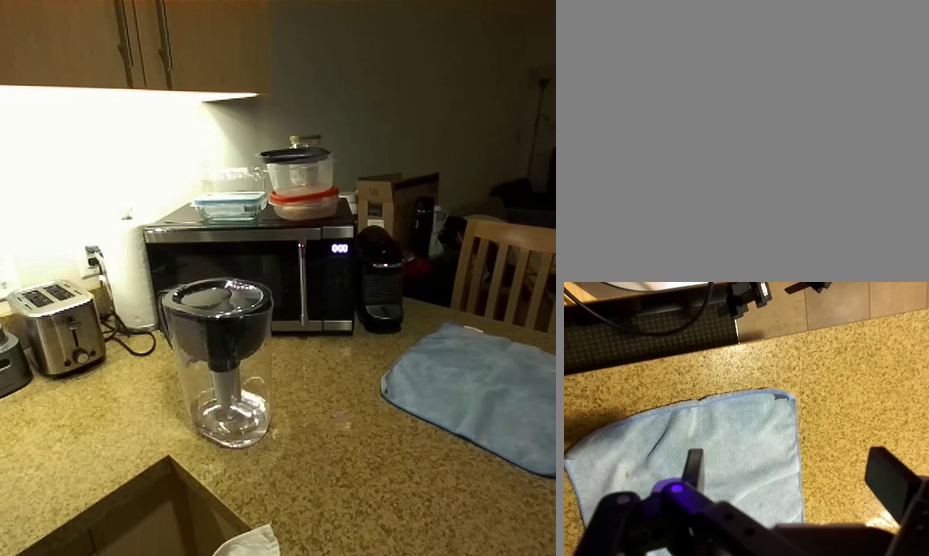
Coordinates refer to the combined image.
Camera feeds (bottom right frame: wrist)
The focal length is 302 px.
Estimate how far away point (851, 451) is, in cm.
61.1
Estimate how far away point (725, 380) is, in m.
0.503
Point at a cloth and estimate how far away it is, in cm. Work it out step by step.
Location: (736, 438)
Opposite edges: (566, 472), (799, 455)
Span in the image = √((799 - 566)² + (472 - 455)²) = 234 px
Physical span ≈ 39.8 cm
Distance = focal length × physical span / span in the image = 302 × 39.8 / 234 = 51.4 cm
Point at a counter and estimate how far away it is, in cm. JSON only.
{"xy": [868, 385], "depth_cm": 58.4}
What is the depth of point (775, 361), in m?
0.519
